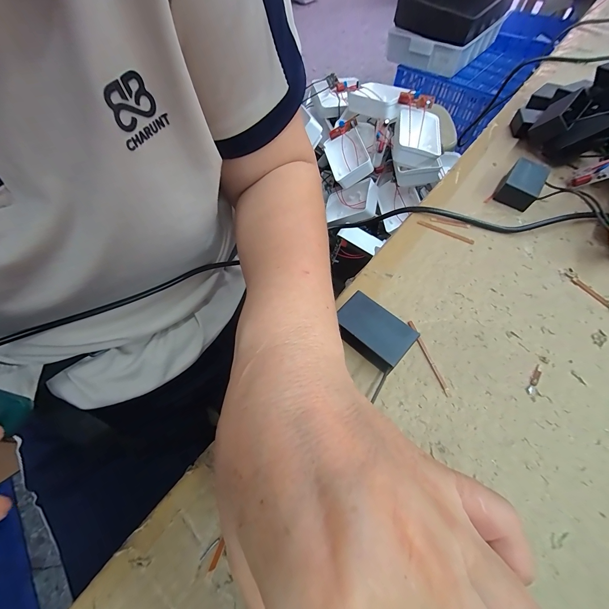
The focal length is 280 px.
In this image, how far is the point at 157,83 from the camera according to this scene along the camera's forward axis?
0.456ft

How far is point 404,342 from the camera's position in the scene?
0.555ft

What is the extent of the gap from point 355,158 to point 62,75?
380 mm

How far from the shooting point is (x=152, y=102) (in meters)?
0.14

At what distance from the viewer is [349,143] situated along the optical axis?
16.95 inches

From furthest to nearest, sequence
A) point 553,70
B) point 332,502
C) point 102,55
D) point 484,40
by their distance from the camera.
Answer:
point 484,40 > point 553,70 > point 102,55 > point 332,502

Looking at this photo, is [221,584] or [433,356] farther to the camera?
[433,356]

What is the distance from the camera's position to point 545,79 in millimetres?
402

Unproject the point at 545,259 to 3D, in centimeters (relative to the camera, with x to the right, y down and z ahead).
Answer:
(19.2, -3.6, 22.6)

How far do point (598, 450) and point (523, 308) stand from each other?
3.56 inches

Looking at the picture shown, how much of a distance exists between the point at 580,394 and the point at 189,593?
0.24 meters

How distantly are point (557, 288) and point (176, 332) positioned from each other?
32.4 centimetres

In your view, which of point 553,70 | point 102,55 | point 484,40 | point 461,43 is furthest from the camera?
point 484,40

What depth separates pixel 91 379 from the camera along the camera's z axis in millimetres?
255

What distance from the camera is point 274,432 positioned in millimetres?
90

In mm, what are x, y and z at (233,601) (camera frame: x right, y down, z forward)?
(-31, 131, 125)

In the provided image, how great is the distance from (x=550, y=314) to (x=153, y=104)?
0.912 ft

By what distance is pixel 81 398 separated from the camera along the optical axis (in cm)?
25.2

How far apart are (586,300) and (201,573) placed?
0.961 feet

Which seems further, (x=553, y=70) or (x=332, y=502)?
(x=553, y=70)

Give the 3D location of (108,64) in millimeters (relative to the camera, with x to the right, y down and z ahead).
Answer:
(-85, -104, 122)

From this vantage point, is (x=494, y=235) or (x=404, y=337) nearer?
(x=404, y=337)

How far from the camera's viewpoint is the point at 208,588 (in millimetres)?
127
